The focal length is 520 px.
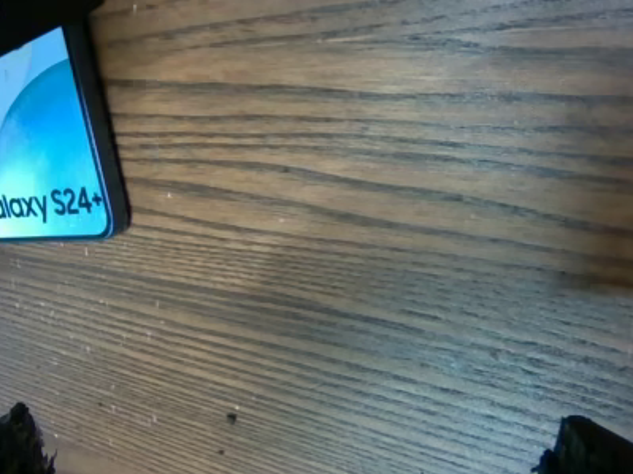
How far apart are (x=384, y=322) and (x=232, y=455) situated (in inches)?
3.37

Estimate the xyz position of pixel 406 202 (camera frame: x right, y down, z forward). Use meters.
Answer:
(0.023, -0.009, 0.133)

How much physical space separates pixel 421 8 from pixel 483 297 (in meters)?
0.07

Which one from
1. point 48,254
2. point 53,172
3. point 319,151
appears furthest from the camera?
point 48,254

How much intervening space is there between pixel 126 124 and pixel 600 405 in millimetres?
157

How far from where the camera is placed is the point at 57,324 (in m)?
0.21

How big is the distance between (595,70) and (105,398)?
0.20 m

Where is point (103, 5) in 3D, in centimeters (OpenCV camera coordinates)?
(-6.5, -7.1, 15.7)

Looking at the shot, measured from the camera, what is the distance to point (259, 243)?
0.16 metres

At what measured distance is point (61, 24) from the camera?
0.14 m

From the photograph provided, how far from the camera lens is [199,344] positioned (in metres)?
0.18

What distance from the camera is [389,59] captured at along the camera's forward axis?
0.413 feet

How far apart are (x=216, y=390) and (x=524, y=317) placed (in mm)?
107

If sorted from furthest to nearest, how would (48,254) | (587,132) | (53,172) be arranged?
(48,254)
(53,172)
(587,132)

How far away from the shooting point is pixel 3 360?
0.765ft

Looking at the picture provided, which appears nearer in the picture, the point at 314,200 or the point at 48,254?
the point at 314,200

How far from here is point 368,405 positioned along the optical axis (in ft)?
0.51

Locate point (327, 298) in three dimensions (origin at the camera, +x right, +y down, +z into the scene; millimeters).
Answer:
(3, 18, 151)

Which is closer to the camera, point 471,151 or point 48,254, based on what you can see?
point 471,151

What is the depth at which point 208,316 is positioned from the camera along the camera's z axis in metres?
0.17

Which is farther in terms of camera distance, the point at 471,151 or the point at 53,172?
the point at 53,172

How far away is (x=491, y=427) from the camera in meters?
0.14
